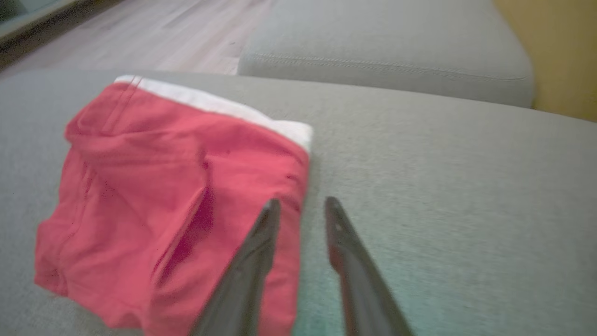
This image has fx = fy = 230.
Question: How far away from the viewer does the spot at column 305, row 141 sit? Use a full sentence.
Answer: The depth of the spot at column 305, row 141 is 18.3cm.

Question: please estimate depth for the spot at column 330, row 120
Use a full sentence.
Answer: The spot at column 330, row 120 is at a depth of 23.4cm.

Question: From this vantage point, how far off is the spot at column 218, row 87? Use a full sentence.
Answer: From the lens, the spot at column 218, row 87 is about 29.1cm away.

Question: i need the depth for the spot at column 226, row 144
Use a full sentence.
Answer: Relative to the camera, the spot at column 226, row 144 sits at a depth of 16.8cm.

